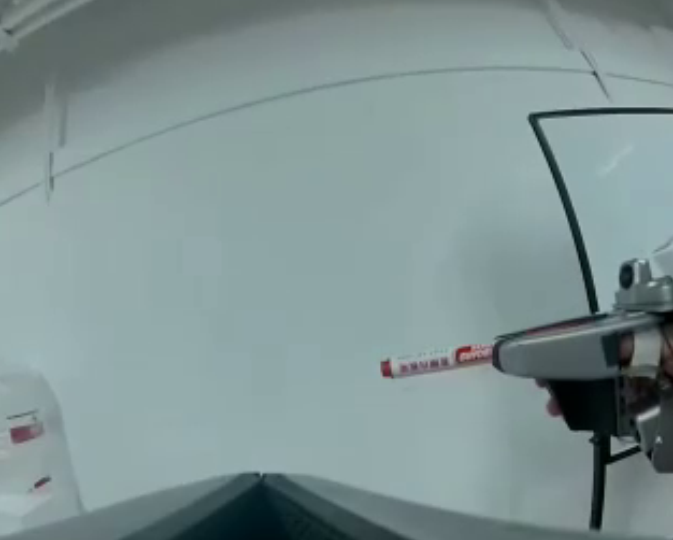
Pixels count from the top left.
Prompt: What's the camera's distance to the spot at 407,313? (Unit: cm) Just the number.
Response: 99.6

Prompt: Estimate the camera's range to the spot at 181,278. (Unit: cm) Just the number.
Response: 97.5

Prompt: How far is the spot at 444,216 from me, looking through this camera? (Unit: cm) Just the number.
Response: 106.3

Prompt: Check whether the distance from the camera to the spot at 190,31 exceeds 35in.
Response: yes

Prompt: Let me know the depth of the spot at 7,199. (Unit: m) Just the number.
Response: 0.997

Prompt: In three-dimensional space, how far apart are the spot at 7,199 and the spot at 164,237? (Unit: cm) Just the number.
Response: 91.1

